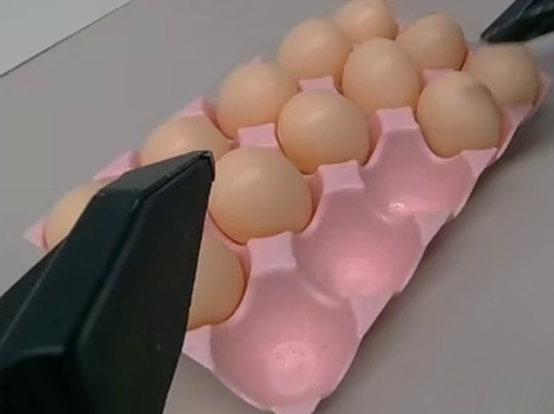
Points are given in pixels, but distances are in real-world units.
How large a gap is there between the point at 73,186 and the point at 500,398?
0.211 metres

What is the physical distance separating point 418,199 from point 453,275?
0.036m

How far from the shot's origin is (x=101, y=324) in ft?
0.223

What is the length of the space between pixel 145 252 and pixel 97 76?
0.325 m

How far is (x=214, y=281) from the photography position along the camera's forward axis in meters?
0.227

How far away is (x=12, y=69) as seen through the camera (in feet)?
1.285

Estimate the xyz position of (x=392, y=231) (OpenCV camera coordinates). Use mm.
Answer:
(46, 10, 252)

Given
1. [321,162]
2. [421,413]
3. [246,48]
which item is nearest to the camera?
[421,413]

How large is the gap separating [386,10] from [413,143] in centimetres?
10.3

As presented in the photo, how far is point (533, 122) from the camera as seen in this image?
0.326 meters

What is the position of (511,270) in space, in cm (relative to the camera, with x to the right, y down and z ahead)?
(9.8, 2.7, 26.1)

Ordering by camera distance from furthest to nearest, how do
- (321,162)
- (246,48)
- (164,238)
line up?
(246,48)
(321,162)
(164,238)

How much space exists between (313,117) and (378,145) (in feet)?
0.106

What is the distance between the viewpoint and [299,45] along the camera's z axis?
31.6 centimetres

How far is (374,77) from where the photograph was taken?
292 mm

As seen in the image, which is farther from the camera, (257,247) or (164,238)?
(257,247)

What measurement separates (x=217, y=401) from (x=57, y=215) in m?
0.088

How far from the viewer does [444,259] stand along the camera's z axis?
26.9 centimetres

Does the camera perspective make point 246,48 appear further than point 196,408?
Yes

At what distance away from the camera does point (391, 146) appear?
275 millimetres

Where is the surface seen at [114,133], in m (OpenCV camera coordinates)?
(-0.083, -0.038, 0.340)

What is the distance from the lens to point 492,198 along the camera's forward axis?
0.958 feet

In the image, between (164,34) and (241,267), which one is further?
(164,34)
